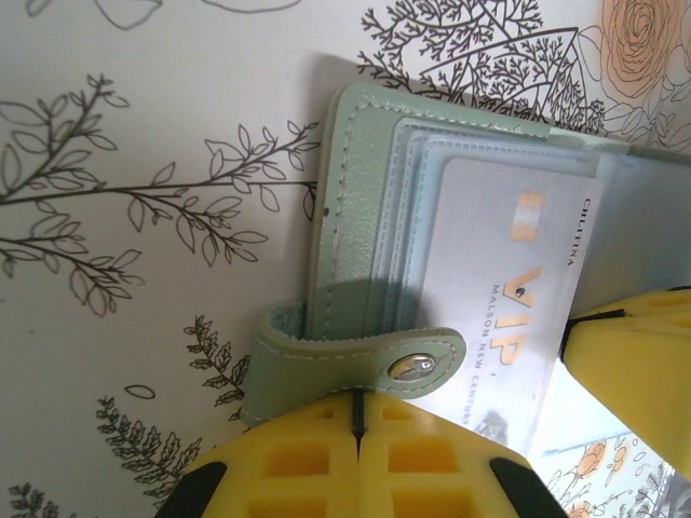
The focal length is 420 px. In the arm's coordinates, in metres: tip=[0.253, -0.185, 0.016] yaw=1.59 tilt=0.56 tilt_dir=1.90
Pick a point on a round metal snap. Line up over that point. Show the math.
Round metal snap: pixel (414, 367)
Going straight down, the gripper lands at: (346, 402)
Offset right in the image ≈ 0.006 m
Offset up in the image ≈ 0.015 m
Image right, in the arm's axes = (cos(yaw), sin(yaw)) = (cos(1.59), sin(1.59)) = (-0.019, 1.000)
Image up, in the arm's axes = (-sin(yaw), cos(yaw)) = (-1.000, -0.019)
Move = offset right · image right + offset up · image up = 0.006 · (-0.019, 1.000) + 0.015 · (-1.000, -0.019) = (-0.015, 0.006) m
Goal = tip + move = (0.253, -0.185) + (-0.015, 0.006) = (0.238, -0.179) m
Length of the move = √((-0.015)² + 0.006²) = 0.016 m
Lined up to begin with (within 0.02 m)? 0.016 < 0.02, so yes
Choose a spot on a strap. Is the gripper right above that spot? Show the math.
Strap: pixel (294, 371)
Going straight down, the gripper lands at: (346, 402)
Offset right in the image ≈ -0.017 m
Offset up in the image ≈ 0.019 m
Image right, in the arm's axes = (cos(yaw), sin(yaw)) = (cos(1.59), sin(1.59)) = (-0.019, 1.000)
Image up, in the arm's axes = (-sin(yaw), cos(yaw)) = (-1.000, -0.019)
Move = offset right · image right + offset up · image up = -0.017 · (-0.019, 1.000) + 0.019 · (-1.000, -0.019) = (-0.019, -0.017) m
Goal = tip + move = (0.253, -0.185) + (-0.019, -0.017) = (0.234, -0.202) m
Length of the move = √((-0.019)² + (-0.017)²) = 0.025 m
Lined up (within 0.02 m)? 0.025 ≥ 0.02, so no
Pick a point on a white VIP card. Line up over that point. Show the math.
White VIP card: pixel (512, 223)
Going straight down, the gripper lands at: (346, 402)
Offset right in the image ≈ 0.038 m
Offset up in the image ≈ 0.039 m
Image right, in the arm's axes = (cos(yaw), sin(yaw)) = (cos(1.59), sin(1.59)) = (-0.019, 1.000)
Image up, in the arm's axes = (-sin(yaw), cos(yaw)) = (-1.000, -0.019)
Move = offset right · image right + offset up · image up = 0.038 · (-0.019, 1.000) + 0.039 · (-1.000, -0.019) = (-0.040, 0.037) m
Goal = tip + move = (0.253, -0.185) + (-0.040, 0.037) = (0.213, -0.148) m
Length of the move = √((-0.040)² + 0.037²) = 0.054 m
Lined up to begin with (within 0.02 m)? 0.054 ≥ 0.02, so no
